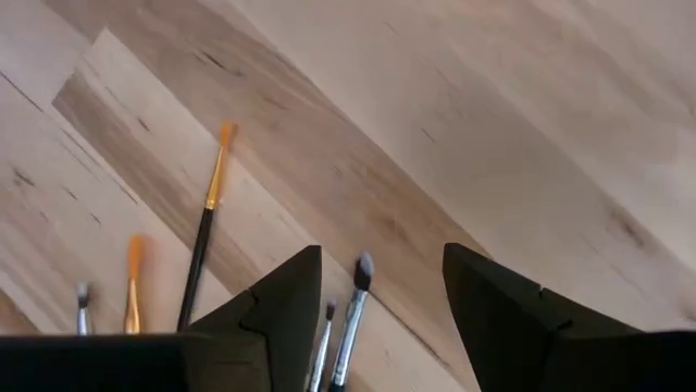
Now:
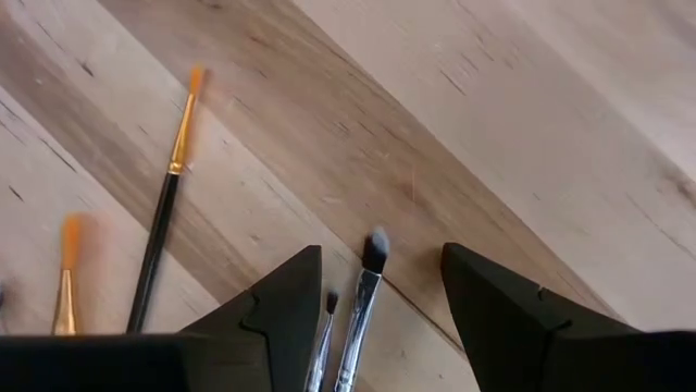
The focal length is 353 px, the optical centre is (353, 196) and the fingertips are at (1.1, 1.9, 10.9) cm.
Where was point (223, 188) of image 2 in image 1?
[246, 219]
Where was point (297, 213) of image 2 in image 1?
[303, 240]
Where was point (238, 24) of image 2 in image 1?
[256, 88]
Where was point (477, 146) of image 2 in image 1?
[449, 188]
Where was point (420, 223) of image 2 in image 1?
[399, 250]
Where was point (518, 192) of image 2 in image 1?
[482, 226]
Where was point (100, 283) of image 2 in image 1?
[158, 289]
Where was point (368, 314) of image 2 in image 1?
[358, 322]
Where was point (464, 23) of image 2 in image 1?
[438, 85]
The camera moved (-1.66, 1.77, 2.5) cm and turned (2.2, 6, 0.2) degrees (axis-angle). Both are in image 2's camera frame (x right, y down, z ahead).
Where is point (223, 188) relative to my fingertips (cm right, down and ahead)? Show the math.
Match in image 1: (246, 219)
Lens distortion: small
Corrected for the turn = (246, 219) rotated by (-2.2, -6, -0.2) degrees = (204, 234)
Disparity in y = 234 - 188 = 46 px
Pixels from centre = 234 - 196 = 38 px
Depth = (focal length * move down - pixels from centre * move ahead) / disparity = (353 * 1.77 - 38 * 2.5) / 46 = (624.81 - 95) / 46 = 529.81 / 46 = 11.5 cm
Right of the camera = (x - centre x) * depth / focal length = (223 - 353) * 11.5 / 353 = -4.2 cm
Down from the camera = (y - centre y) * depth / focal length = (188 - 196) * 11.5 / 353 = -0.3 cm
From the fingertips = (right, down, depth) - fingertips = (-4.2, -0.3, 11.5) - (1.1, 1.9, 10.9) = (-5.3, -2.2, 0.6) cm
Would the fingertips close on that exact spot? no
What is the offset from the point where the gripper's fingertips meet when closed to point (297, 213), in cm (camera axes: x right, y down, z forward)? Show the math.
Match in image 1: (303, 240)
Lens distortion: small
Corrected for the turn = (303, 240) rotated by (-2.2, -6, -0.2) degrees = (264, 255)
Disparity in y = 255 - 213 = 42 px
Pixels from centre = 255 - 196 = 59 px
Depth = (focal length * move down - pixels from centre * move ahead) / disparity = (353 * 1.77 - 59 * 2.5) / 42 = (624.81 - 147.5) / 42 = 477.31 / 42 = 11.4 cm
Right of the camera = (x - centre x) * depth / focal length = (297 - 353) * 11.4 / 353 = -1.8 cm
Down from the camera = (y - centre y) * depth / focal length = (213 - 196) * 11.4 / 353 = 0.5 cm
From the fingertips = (right, down, depth) - fingertips = (-1.8, 0.5, 11.4) - (1.1, 1.9, 10.9) = (-2.9, -1.4, 0.5) cm
Would the fingertips close on that exact spot? maybe
